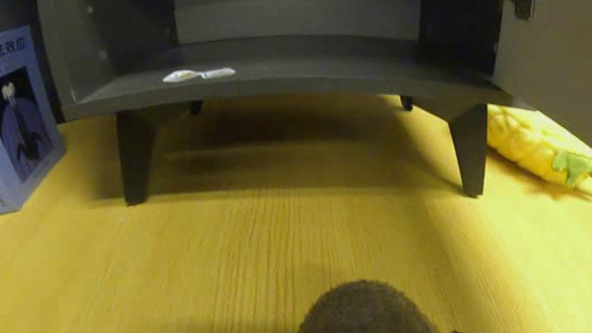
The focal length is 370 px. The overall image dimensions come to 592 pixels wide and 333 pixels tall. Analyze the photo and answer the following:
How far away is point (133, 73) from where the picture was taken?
357 mm

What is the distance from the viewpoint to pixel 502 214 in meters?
0.311

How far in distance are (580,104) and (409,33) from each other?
361 millimetres

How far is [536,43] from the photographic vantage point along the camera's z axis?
0.206 metres

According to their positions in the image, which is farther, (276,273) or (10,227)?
(10,227)

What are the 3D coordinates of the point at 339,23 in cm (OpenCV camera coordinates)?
(5.8, -23.8, 49.0)

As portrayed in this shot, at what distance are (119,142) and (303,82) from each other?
0.604 feet

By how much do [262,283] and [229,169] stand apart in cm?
18.4

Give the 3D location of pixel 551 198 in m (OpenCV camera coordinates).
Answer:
(0.278, 0.020, 0.340)

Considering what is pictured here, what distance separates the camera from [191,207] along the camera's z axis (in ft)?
1.098

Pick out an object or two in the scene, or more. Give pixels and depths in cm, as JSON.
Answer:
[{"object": "grey shoe cabinet", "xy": [272, 69], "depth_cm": 28.7}, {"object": "small white scrap", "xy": [189, 75], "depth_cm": 29.4}, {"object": "yellow pineapple toy", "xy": [544, 150], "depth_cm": 35.4}, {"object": "wooden tabletop", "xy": [57, 331], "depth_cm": 20.4}]

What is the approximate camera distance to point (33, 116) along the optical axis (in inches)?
16.80

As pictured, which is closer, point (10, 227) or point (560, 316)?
point (560, 316)

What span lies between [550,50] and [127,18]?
406mm

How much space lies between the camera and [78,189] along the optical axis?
39.7 centimetres

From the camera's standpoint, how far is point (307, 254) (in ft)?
0.876

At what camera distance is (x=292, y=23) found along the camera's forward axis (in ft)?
1.619

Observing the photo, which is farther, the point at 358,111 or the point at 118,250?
the point at 358,111
